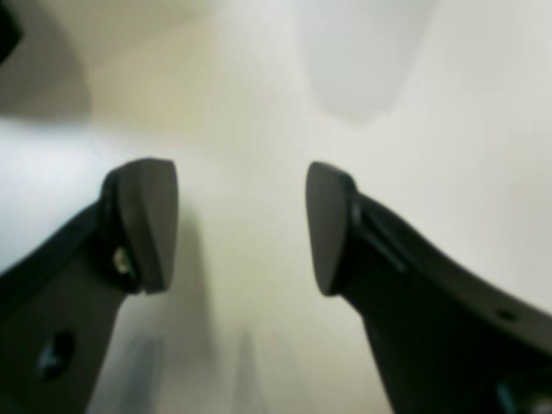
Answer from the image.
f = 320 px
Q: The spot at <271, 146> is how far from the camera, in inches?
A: 9.6 in or so.
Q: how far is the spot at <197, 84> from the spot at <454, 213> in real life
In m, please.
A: That's roughly 0.218 m.
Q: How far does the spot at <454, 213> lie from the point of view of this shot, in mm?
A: Maybe 234 mm.
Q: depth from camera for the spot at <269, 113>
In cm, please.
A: 25.2 cm.
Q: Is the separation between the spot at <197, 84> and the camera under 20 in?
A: yep
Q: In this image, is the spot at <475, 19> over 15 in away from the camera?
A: nope
